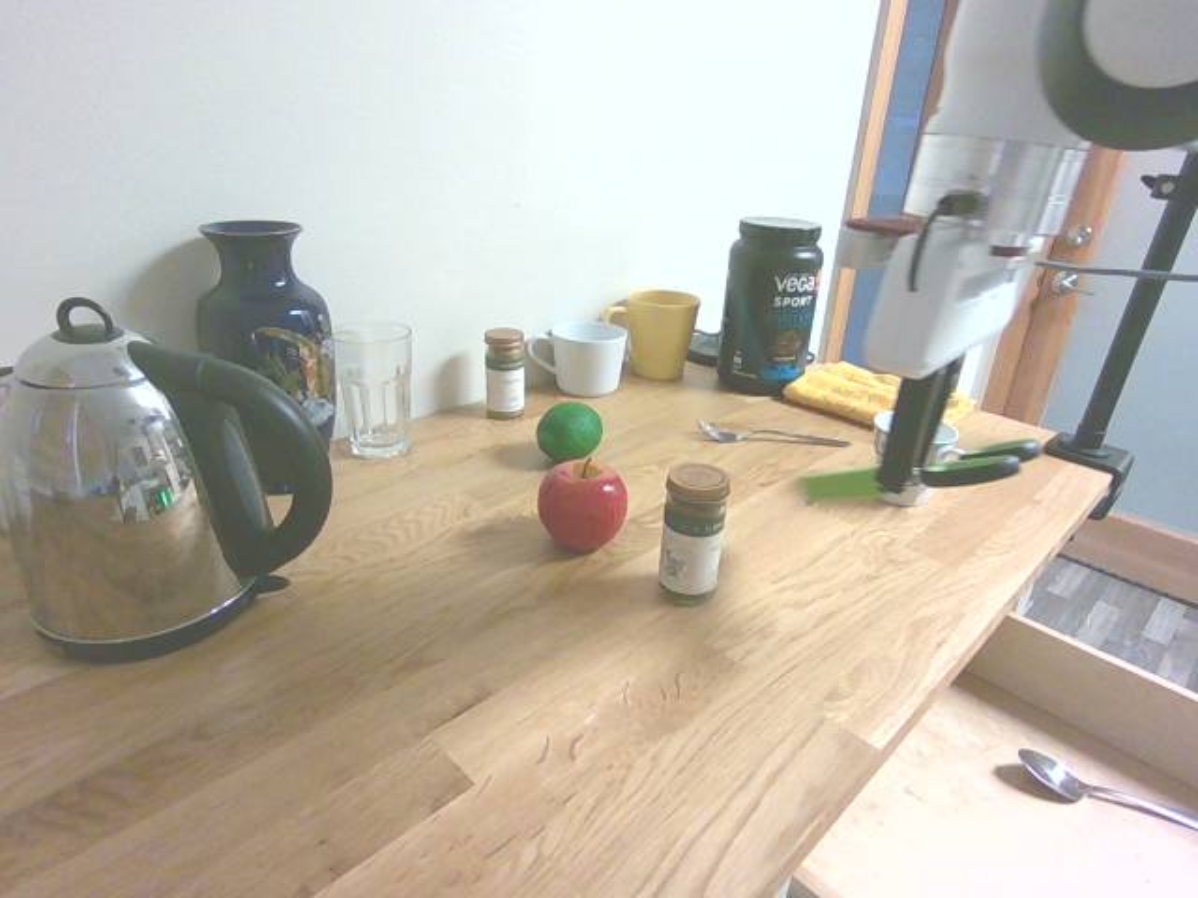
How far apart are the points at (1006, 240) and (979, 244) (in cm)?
2.6
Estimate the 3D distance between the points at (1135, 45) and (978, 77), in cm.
12.9
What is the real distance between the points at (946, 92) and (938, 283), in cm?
12.1
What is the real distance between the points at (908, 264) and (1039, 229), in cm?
9.6
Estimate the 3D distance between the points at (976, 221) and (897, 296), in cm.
7.0
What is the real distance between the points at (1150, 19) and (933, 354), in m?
0.18
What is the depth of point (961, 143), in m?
0.41
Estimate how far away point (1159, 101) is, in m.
0.28
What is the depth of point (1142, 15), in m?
0.28
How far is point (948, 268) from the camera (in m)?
0.39
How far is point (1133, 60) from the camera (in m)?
0.28
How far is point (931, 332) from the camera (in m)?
0.41
